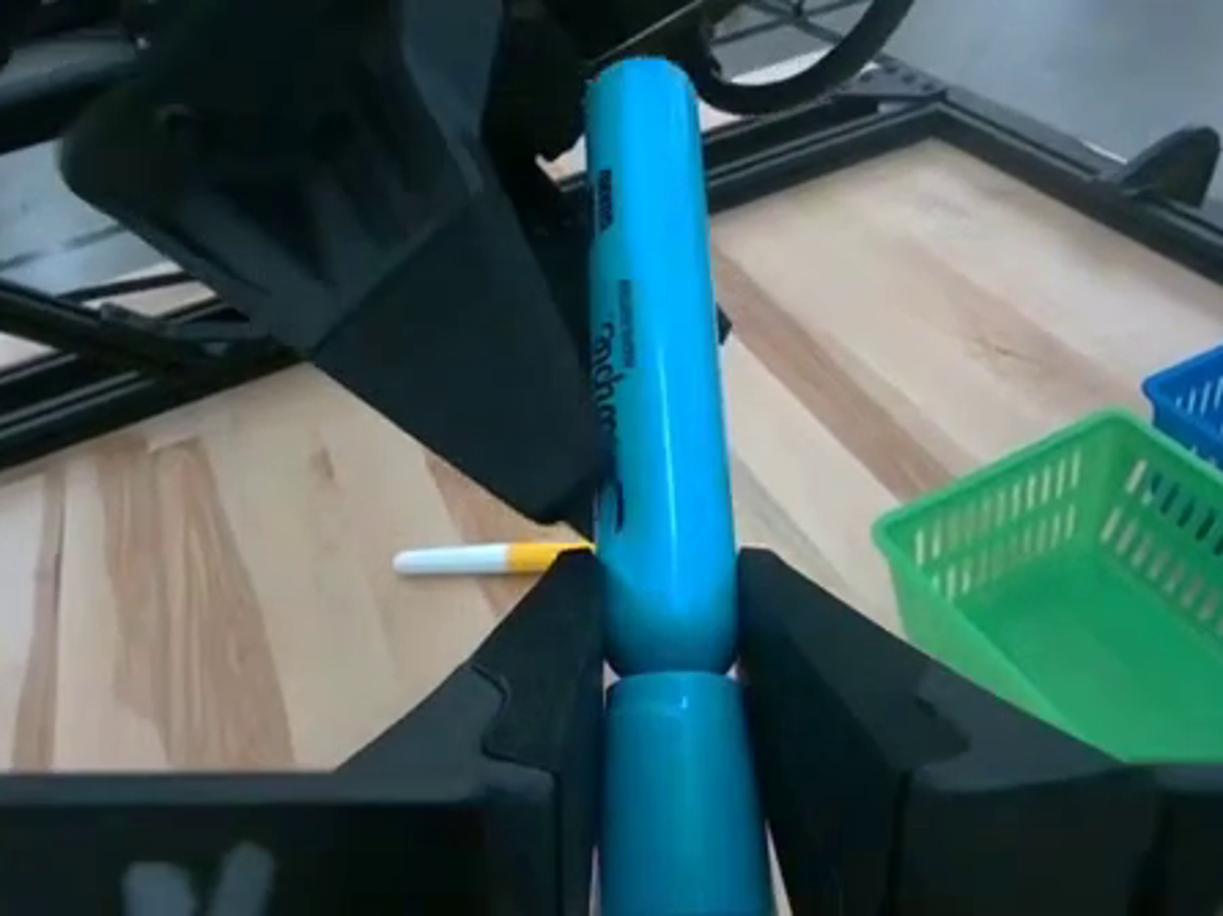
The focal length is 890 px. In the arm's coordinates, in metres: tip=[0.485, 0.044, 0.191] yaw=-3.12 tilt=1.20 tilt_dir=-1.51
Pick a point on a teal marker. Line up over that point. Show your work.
Teal marker: pixel (645, 423)
Going straight down, the gripper lands at: (666, 577)
Error right in the picture: about -0.001 m
Error up in the picture: about 0.009 m
Picture right, in the arm's axes = (cos(yaw), sin(yaw)) = (cos(-3.12), sin(-3.12)) = (-1.000, -0.022)
Picture up, in the arm's axes = (-sin(yaw), cos(yaw)) = (0.022, -1.000)
Move = error right * picture right + error up * picture up = -0.001 * (-1.000, -0.022) + 0.009 * (0.022, -1.000) = (0.001, -0.009) m
Goal = tip + move = (0.485, 0.044) + (0.001, -0.009) = (0.486, 0.035) m
Length of the move = sqrt(0.001^2 + (-0.009)^2) = 0.009 m
Already lined up (within 0.02 m)? 0.009 < 0.02, so yes
